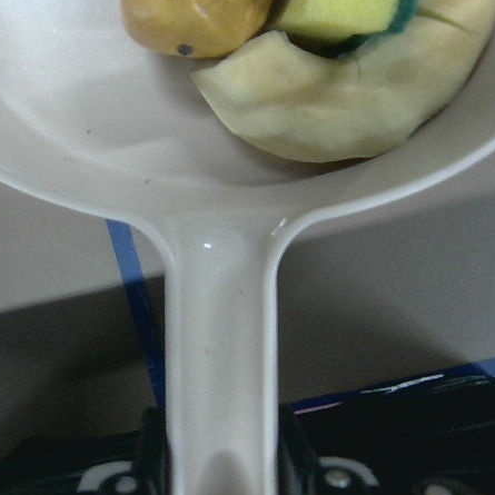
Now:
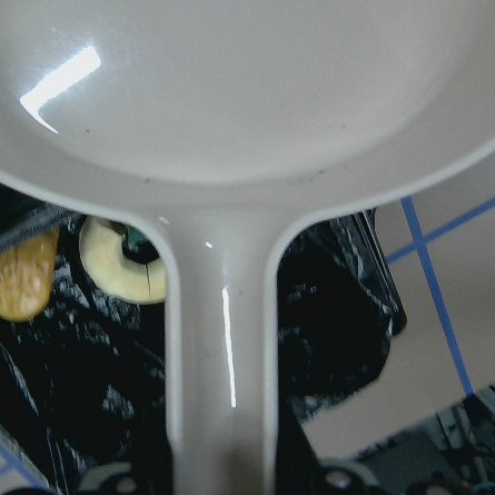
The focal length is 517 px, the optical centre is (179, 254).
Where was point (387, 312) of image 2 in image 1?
out of view
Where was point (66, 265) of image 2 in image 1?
out of view
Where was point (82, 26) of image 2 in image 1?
out of view
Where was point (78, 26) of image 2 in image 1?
out of view
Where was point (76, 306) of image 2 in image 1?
out of view
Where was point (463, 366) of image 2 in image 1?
out of view
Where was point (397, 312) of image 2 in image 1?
out of view
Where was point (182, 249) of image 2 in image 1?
moved
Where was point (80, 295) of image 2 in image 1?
out of view
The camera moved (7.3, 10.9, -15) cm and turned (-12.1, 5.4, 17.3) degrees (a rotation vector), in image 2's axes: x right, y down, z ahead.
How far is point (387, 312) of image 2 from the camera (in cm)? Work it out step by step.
Match in image 1: out of view, so can't triangulate
Depth by eye ≈ 37.1 cm
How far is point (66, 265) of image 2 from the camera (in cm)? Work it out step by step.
Match in image 1: out of view, so can't triangulate
Depth by eye ≈ 43.4 cm
